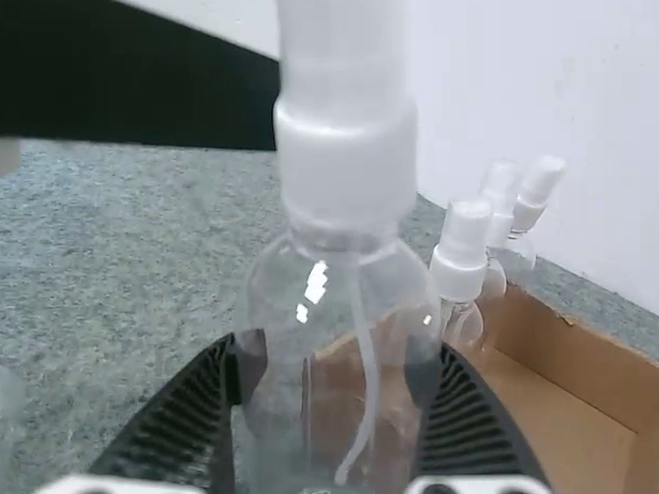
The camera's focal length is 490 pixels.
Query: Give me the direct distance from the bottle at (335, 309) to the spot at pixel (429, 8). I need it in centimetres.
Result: 47.6 cm.
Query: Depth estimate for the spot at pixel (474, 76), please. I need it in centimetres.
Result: 47.7 cm.
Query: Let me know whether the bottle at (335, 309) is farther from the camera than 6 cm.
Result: Yes.
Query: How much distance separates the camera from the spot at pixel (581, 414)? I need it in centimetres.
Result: 28.5 cm.
